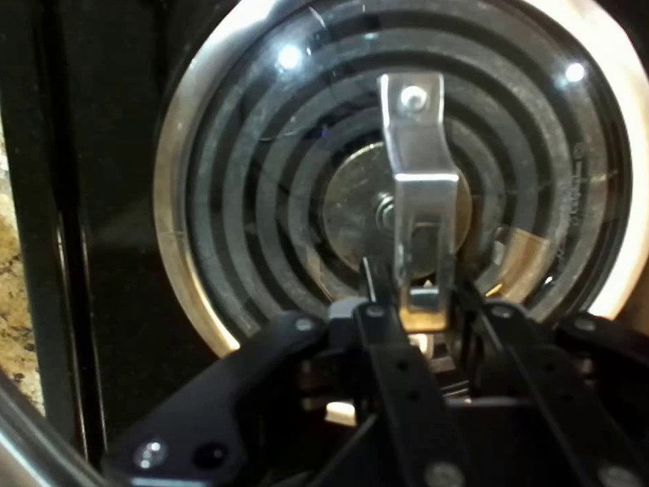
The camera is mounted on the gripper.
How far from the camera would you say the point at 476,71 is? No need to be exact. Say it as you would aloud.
sixteen centimetres

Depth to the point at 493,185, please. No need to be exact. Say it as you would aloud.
seventeen centimetres

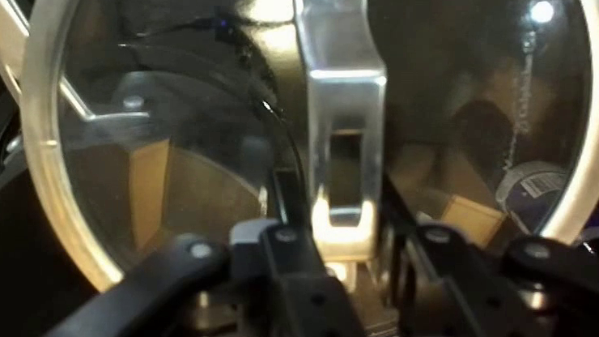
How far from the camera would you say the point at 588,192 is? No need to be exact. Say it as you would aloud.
nineteen centimetres

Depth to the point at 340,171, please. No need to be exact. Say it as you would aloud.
fourteen centimetres

